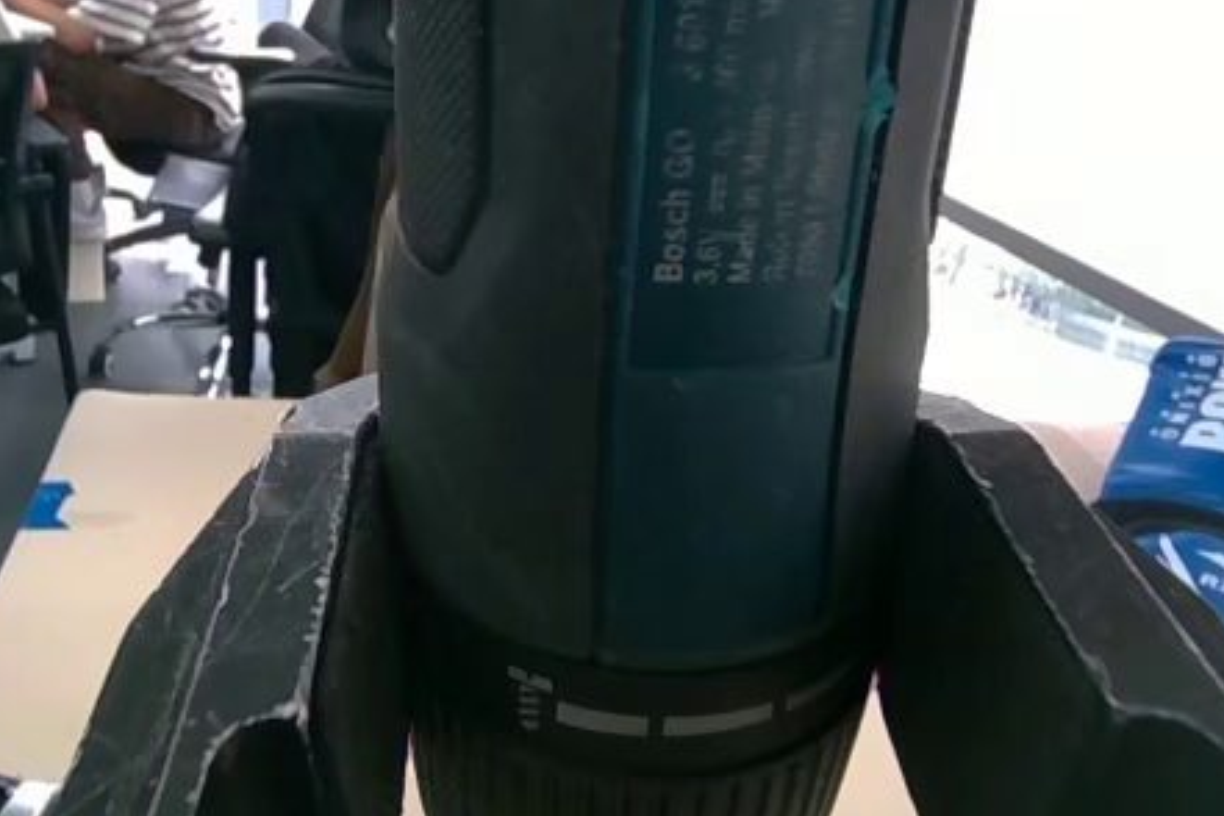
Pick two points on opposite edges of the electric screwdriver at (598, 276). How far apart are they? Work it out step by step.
Real size: about 3.3 cm
Opposite edges: (387, 271), (926, 284)
Size in pixels = sqrt((926 - 387)^2 + (284 - 271)^2) = 539 px
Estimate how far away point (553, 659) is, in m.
0.071
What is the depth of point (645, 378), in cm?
6.2
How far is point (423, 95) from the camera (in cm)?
6.4
